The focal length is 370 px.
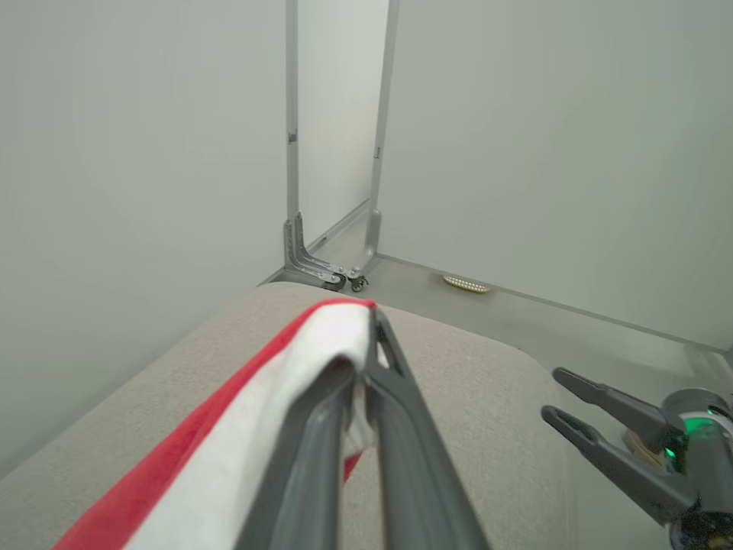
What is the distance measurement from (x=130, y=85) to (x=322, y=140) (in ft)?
2.41

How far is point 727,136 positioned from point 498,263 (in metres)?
0.63

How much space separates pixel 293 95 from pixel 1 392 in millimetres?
945

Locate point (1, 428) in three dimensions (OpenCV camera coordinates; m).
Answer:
(-0.583, 0.244, 0.555)

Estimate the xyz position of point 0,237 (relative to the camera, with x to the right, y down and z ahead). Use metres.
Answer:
(-0.519, -0.053, 0.510)

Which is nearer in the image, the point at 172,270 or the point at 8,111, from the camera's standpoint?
the point at 8,111

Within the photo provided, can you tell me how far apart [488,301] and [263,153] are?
34.36 inches

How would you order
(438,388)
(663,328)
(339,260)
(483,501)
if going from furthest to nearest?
(339,260) → (663,328) → (438,388) → (483,501)

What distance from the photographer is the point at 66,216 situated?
23.18 inches

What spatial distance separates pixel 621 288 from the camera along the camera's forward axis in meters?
1.11

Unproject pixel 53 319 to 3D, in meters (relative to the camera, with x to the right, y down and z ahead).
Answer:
(-0.523, 0.074, 0.603)

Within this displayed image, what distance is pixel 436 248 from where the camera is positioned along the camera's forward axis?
1.29 meters

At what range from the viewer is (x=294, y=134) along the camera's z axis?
1.14 meters

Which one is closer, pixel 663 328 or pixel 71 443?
pixel 71 443

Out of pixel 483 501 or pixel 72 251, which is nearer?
pixel 483 501

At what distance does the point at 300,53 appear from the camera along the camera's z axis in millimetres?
1066

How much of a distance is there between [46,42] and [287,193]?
715 mm

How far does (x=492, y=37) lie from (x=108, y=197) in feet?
3.09

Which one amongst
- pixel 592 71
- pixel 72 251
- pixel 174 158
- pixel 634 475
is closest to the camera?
pixel 634 475

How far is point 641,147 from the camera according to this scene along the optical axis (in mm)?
936

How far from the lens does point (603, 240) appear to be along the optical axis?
1.07 m

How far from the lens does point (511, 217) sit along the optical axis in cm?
114.0

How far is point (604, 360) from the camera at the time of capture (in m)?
1.07
